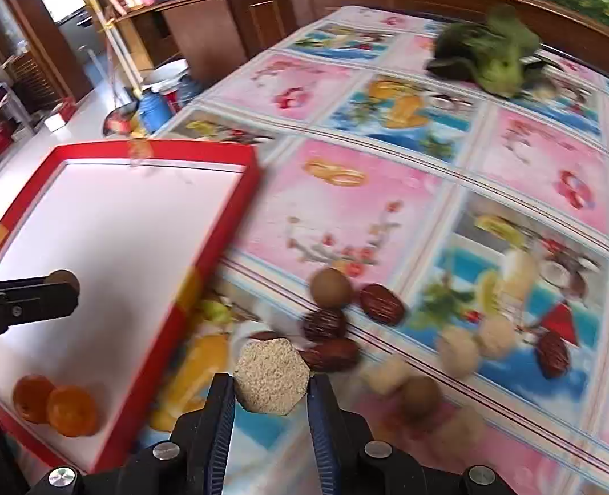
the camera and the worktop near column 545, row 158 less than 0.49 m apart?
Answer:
yes
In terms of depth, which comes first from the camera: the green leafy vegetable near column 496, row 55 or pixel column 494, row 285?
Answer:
pixel column 494, row 285
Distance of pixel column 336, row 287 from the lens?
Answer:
0.193 m
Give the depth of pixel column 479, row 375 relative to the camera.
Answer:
0.165 m
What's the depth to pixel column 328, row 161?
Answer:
0.283 m
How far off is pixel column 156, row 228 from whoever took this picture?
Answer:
0.258 m
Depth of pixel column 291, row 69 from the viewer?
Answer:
0.399 m
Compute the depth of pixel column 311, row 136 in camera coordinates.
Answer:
0.308 m
